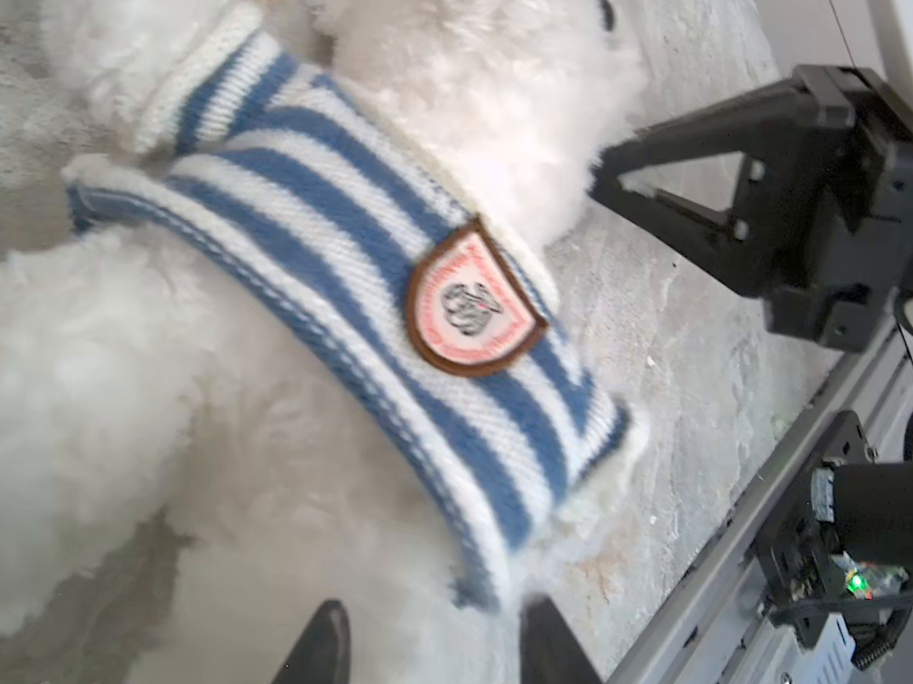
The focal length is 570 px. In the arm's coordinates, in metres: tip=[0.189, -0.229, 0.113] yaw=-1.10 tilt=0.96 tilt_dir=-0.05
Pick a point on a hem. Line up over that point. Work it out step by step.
Hem: pixel (488, 575)
Where the gripper would land: (223, 576)
Error right in the picture ≈ 0.022 m
Error up in the picture ≈ 0.006 m
Picture right, in the arm's axes = (cos(yaw), sin(yaw)) = (cos(-1.10), sin(-1.10)) = (0.454, -0.891)
Picture up, in the arm's axes = (-sin(yaw), cos(yaw)) = (0.891, 0.454)
Move = error right × picture right + error up × picture up = 0.022 × (0.454, -0.891) + 0.006 × (0.891, 0.454) = (0.015, -0.017) m
Goal = tip + move = (0.189, -0.229) + (0.015, -0.017) = (0.204, -0.246) m
Length of the move = √(0.015² + (-0.017)²) = 0.023 m
Already lined up (within 0.02 m)? 0.023 ≥ 0.02, so no
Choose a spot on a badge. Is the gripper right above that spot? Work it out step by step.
Badge: pixel (472, 308)
Where the gripper would land: (223, 576)
Error right in the picture ≈ 0.018 m
Error up in the picture ≈ 0.057 m
Picture right, in the arm's axes = (cos(yaw), sin(yaw)) = (cos(-1.10), sin(-1.10)) = (0.454, -0.891)
Picture up, in the arm's axes = (-sin(yaw), cos(yaw)) = (0.891, 0.454)
Move = error right × picture right + error up × picture up = 0.018 × (0.454, -0.891) + 0.057 × (0.891, 0.454) = (0.059, 0.010) m
Goal = tip + move = (0.189, -0.229) + (0.059, 0.010) = (0.248, -0.219) m
Length of the move = √(0.059² + 0.010²) = 0.060 m
Lined up (within 0.02 m)? 0.060 ≥ 0.02, so no
